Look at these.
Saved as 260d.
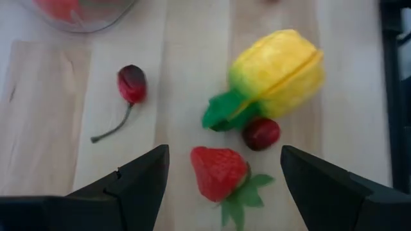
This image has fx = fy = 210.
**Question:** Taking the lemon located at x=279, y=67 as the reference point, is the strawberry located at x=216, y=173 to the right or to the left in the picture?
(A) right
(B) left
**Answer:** (B) left

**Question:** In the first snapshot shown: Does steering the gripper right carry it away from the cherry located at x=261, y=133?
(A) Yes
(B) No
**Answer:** (B) No

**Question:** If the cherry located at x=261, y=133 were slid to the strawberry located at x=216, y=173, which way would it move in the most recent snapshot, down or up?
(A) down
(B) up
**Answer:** (A) down

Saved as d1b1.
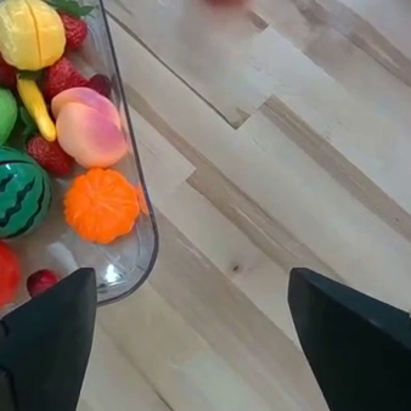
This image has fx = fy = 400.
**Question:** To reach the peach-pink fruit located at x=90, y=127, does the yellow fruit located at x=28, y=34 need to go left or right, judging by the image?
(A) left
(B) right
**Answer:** (B) right

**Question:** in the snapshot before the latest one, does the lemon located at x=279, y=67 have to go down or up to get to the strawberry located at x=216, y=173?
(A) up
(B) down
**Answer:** (B) down

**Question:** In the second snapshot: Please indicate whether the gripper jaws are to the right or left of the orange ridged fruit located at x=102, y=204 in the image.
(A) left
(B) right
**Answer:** (B) right

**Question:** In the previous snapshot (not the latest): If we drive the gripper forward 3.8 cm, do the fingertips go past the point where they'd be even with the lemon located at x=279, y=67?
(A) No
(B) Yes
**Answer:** (B) Yes

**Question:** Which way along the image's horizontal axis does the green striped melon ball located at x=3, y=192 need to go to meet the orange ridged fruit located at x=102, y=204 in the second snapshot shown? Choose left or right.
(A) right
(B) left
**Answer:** (A) right

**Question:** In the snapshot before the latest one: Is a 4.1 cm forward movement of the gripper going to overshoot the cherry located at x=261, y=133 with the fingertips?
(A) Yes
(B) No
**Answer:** (A) Yes

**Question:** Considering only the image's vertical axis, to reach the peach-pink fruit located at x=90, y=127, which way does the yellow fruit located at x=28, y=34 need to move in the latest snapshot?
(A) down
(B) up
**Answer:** (A) down

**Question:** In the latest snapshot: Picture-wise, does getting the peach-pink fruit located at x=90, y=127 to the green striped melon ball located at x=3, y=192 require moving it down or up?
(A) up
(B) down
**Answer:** (B) down

